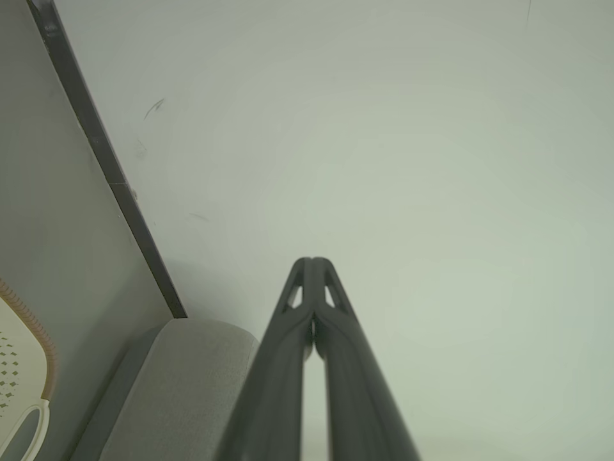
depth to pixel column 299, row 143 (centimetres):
43
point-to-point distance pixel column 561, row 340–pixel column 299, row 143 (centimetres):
60
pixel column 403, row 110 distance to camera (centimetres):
38
